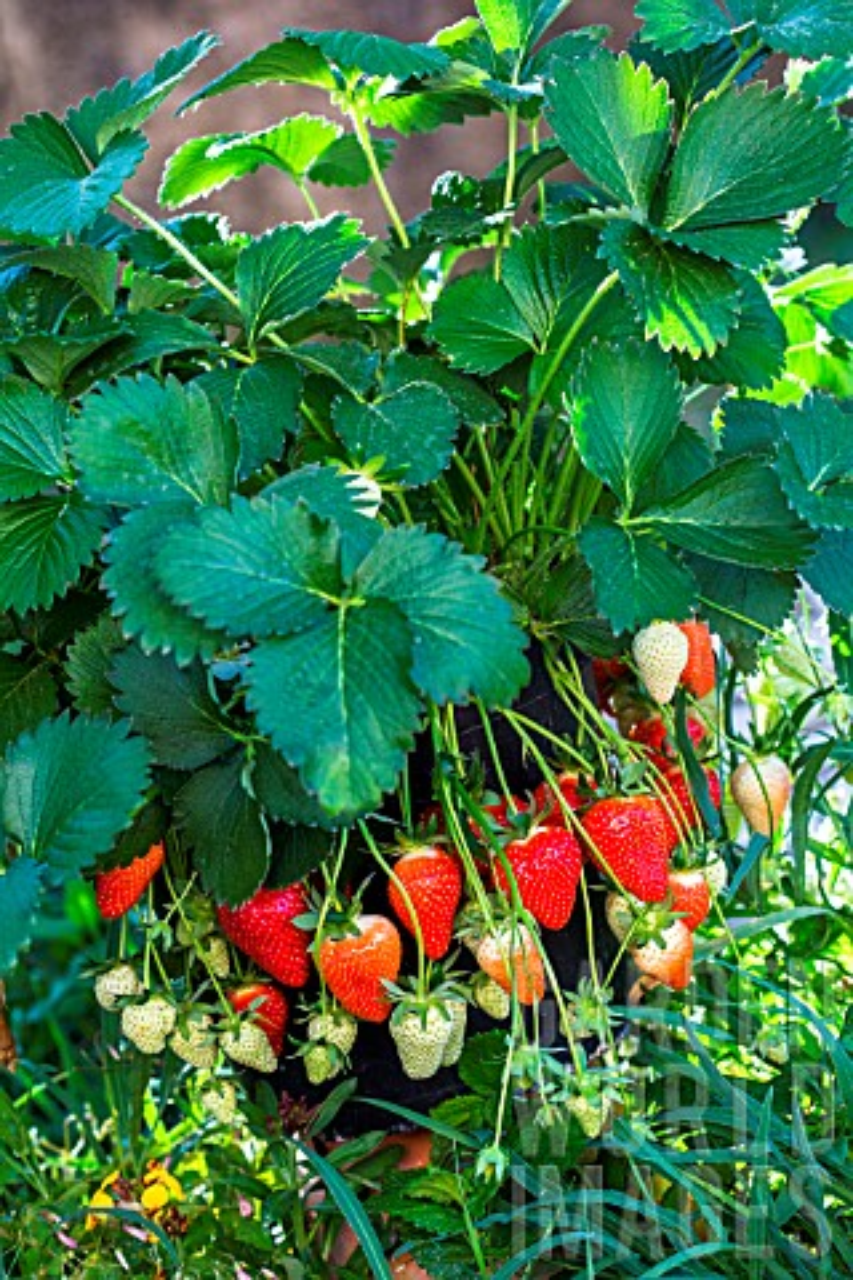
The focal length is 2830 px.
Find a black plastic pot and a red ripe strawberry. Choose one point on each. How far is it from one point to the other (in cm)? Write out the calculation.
Black plastic pot: pixel (561, 945), depth ~ 101.6 cm
Red ripe strawberry: pixel (427, 897), depth ~ 96.0 cm
Offset in the image plane ~ 5.3 cm
Depth offset = 101.6 - 96.0 = 5.6 cm
Straight-line distance = sqrt(offset in the image plane**2 + depth offset**2) = sqrt(5.3**2 + 5.6**2) = 7.7 cm
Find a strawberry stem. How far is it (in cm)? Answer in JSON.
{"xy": [409, 908], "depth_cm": 95.1}
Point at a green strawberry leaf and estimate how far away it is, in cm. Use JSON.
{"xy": [275, 150], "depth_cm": 112.9}
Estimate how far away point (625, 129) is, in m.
0.935
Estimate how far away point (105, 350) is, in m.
0.982
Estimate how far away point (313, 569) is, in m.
0.865
